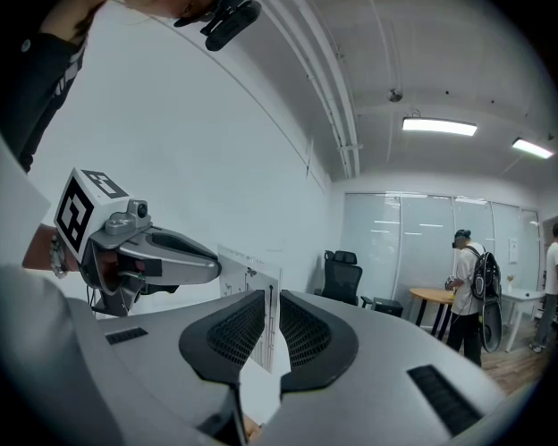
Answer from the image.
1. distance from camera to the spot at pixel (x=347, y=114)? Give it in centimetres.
121.4 cm
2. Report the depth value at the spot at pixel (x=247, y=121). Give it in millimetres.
778 mm
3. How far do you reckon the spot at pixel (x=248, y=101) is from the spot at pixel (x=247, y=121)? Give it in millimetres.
172 mm
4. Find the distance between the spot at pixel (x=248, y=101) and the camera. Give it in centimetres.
75.7 cm
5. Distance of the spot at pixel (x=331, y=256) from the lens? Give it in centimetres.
201.7 cm
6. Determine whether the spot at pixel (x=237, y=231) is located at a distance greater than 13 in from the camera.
yes
